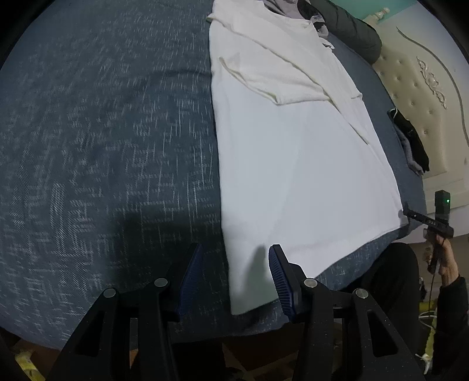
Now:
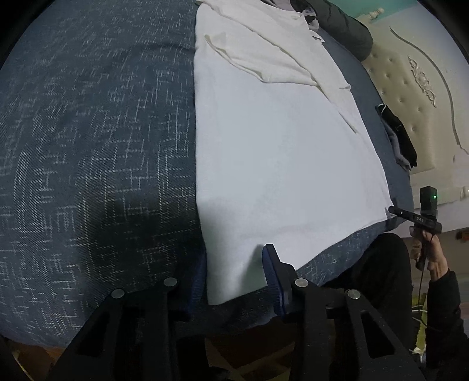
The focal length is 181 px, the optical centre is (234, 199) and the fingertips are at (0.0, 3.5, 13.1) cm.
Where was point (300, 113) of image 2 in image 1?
[314, 132]
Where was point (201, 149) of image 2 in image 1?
[224, 180]
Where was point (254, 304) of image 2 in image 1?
[269, 311]
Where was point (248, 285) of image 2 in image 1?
[267, 296]
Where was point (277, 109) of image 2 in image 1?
[291, 132]
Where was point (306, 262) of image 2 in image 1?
[317, 275]
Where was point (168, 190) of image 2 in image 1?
[198, 218]
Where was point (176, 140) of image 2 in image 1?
[202, 172]
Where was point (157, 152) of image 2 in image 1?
[186, 185]
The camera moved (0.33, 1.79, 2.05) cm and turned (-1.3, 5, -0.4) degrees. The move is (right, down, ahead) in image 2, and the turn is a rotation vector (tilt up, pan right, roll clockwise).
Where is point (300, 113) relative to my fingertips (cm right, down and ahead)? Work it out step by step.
Same point in image 1: (314, 132)
Lens distortion: too large to triangulate
Estimated depth ≈ 21.2 cm
Right of the camera ≈ 9.0 cm
Down from the camera ≈ -11.7 cm
Offset = (right, down, depth) − fingertips = (9.0, -11.7, 21.2) − (0.0, 3.5, 13.1) = (9.0, -15.2, 8.1) cm
Would closing now pinch that exact spot? no
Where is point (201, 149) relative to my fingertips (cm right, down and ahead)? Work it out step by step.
Same point in image 1: (224, 180)
Lens distortion: small
Without the rotation = (224, 180) rotated by (1.3, -5, 0.4) degrees = (208, 176)
Parallax in y = 176 − 149 = 27 px
Pixels from centre = 176 − 199 = -23 px
Depth = (focal length × move down − pixels from centre × move ahead) / parallax = (181 × 1.79 − (-23) × 2.05) / 27 = (323.99 − (-47.15)) / 27 = 371.14 / 27 = 13.7 cm
Right of the camera ≈ -2.6 cm
Down from the camera ≈ -3.9 cm
Offset = (right, down, depth) − fingertips = (-2.6, -3.9, 13.7) − (0.0, 3.5, 13.1) = (-2.6, -7.4, 0.6) cm
Would closing now pinch that exact spot? no
